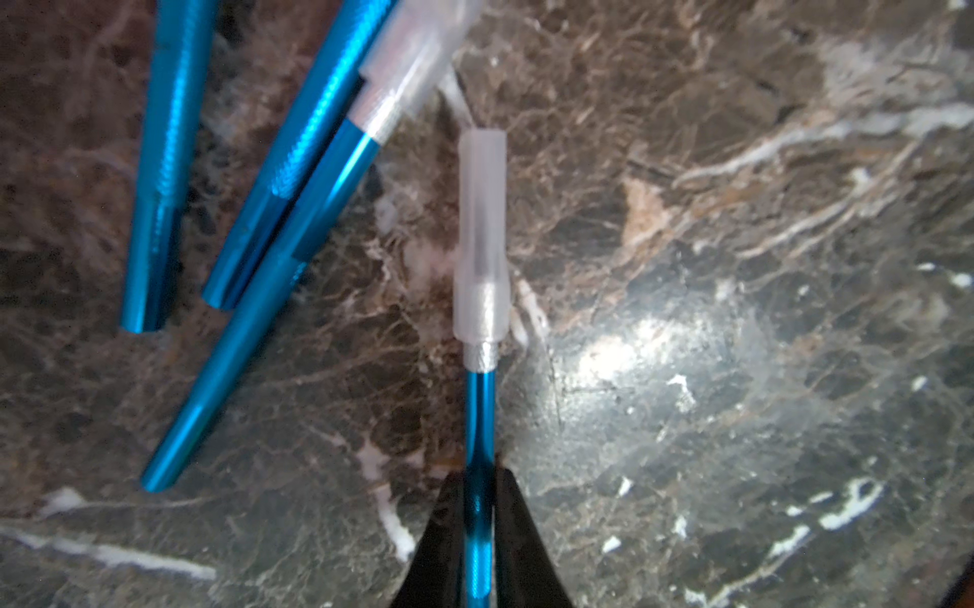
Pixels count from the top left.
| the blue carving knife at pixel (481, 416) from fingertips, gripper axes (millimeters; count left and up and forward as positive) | -1, 25, 0 |
